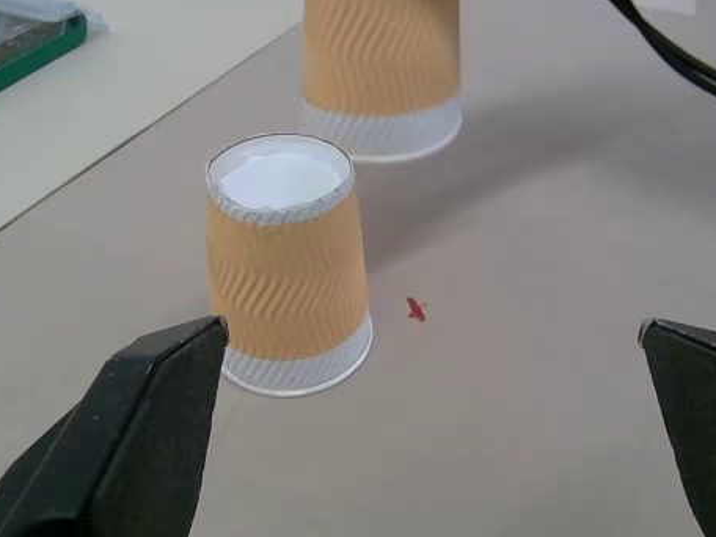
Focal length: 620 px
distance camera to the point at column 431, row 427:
9.3 in
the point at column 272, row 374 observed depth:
9.5 in
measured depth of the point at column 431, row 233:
12.7 in
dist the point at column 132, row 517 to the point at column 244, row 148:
7.0 in
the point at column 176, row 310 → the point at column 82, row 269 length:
2.4 in
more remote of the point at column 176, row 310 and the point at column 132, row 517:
the point at column 176, row 310
